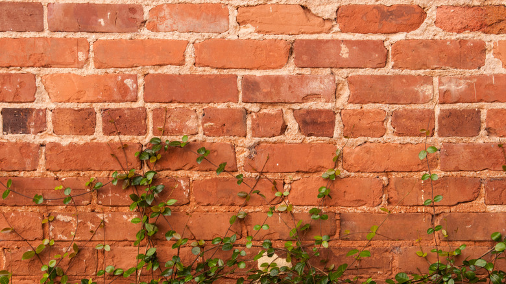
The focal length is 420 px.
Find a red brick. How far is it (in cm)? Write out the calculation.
Pixel: (94, 17)
Opposite edges: (47, 17), (143, 18)
Span in pixels = sqrt((143 - 47)^2 + (18 - 17)^2) = 96 px
True span ≈ 20.5 cm
Distance = focal length * true span / span in pixels = 420 * 20.5 / 96 = 89.7 cm
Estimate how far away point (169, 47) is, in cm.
89.9
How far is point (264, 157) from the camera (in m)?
0.909
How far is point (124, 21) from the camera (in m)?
0.899
